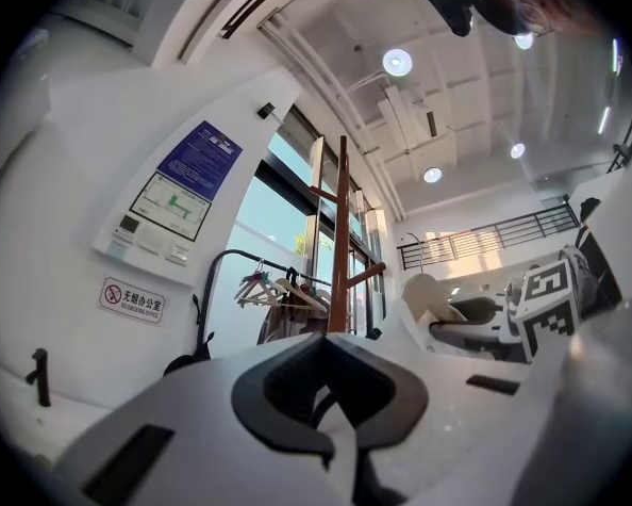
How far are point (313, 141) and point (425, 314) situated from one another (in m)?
3.46

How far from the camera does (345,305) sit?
0.912ft

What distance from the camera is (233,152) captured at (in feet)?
2.63

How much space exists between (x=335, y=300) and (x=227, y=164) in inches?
35.93

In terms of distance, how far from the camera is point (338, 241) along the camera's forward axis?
1.085 ft

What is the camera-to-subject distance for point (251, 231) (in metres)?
1.27

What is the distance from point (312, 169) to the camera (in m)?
2.39

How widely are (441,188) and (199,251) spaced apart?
6695 millimetres

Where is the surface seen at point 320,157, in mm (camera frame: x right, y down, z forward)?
(67, -1593, 2437)

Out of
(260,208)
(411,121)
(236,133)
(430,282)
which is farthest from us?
(411,121)

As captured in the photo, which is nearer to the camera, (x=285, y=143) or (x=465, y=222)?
(x=285, y=143)

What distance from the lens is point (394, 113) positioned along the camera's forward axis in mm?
2679

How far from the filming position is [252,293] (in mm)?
869

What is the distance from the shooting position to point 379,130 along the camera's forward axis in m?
3.39

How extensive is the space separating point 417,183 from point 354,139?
360.4cm

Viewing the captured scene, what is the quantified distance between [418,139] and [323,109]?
105.21 inches

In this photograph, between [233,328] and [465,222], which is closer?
[233,328]

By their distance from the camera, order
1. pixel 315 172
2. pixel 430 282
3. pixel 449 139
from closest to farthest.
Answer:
pixel 430 282, pixel 315 172, pixel 449 139

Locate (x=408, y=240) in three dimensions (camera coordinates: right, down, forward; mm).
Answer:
(3103, -442, 4931)

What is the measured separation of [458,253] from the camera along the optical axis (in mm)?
3889

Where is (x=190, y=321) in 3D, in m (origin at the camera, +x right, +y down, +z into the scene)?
(-0.486, 0.260, 0.508)

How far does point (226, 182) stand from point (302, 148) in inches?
85.72

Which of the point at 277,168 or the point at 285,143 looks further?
the point at 285,143
